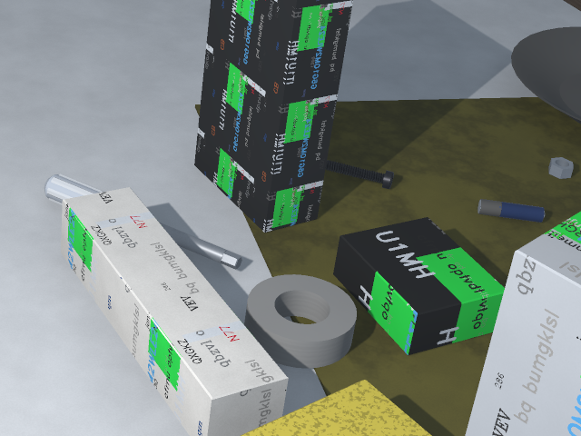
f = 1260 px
Q1. Estimate the distance from the camera to the bolt at (361,173).
A1. 876 mm

Q2. ok so the box at (418,284) and the spot at pixel (103,34), which one is further away from the camera in this shot
A2. the spot at pixel (103,34)

Q3. Work out how far the spot at pixel (514,30) is from the camera's viewpoint.
A3. 1151 mm

Q4. need distance the box at (418,284) to the spot at pixel (514,30)
A4. 487 mm

Q5. Work out whether the spot at pixel (398,74) or the spot at pixel (153,380) is the more distant one.
A5. the spot at pixel (398,74)

Q6. In this picture, how far from the camera is the spot at pixel (277,61)?
A6. 755 mm

Q7. How far is it from the bolt at (361,173) over to the spot at pixel (558,14)?
A7. 415 mm

